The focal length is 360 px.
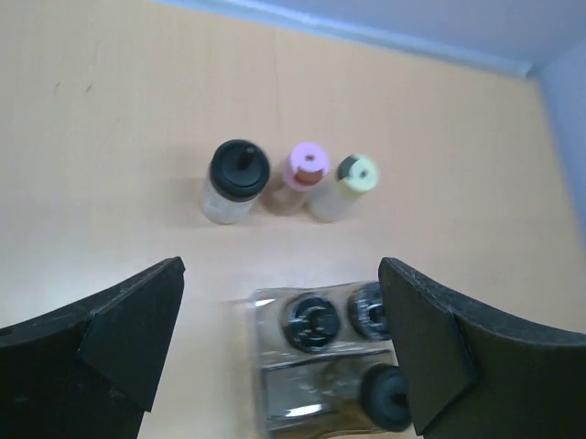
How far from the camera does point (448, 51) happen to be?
27.56 inches

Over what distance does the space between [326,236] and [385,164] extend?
16.1cm

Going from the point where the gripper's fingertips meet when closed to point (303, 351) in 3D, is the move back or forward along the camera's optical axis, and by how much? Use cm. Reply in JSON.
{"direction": "forward", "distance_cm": 18.1}

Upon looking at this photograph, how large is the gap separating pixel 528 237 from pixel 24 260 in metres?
0.737

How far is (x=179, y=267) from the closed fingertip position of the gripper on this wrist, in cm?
4.2

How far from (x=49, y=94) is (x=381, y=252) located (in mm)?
472

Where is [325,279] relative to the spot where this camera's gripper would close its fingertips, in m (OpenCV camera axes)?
(0.046, 0.057, 0.328)

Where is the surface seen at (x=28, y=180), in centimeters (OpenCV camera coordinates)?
(-29.8, -4.9, 39.6)

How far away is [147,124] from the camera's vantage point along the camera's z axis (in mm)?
456

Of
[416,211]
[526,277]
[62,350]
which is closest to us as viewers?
[62,350]

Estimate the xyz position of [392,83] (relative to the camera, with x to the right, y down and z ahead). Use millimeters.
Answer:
(167, -244, 615)

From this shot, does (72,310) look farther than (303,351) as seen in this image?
No

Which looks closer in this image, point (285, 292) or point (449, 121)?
point (285, 292)

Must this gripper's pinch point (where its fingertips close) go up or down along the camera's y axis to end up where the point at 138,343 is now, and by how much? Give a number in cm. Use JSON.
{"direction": "down", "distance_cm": 2.0}

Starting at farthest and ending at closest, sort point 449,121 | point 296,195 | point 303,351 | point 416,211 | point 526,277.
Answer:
1. point 449,121
2. point 526,277
3. point 416,211
4. point 296,195
5. point 303,351

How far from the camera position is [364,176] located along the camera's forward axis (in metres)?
0.411

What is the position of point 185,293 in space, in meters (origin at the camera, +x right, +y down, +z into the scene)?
(-0.128, 0.080, 0.418)

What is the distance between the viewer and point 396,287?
0.417 ft

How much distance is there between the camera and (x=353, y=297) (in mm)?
372

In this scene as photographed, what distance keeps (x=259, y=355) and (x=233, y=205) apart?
0.180 m

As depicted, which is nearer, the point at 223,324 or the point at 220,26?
the point at 223,324

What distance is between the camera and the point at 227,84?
1.673ft

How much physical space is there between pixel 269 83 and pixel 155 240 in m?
0.284

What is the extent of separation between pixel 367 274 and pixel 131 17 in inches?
19.04

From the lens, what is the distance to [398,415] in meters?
0.342

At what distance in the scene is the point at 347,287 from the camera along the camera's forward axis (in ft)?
1.438

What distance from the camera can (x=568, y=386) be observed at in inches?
1.99
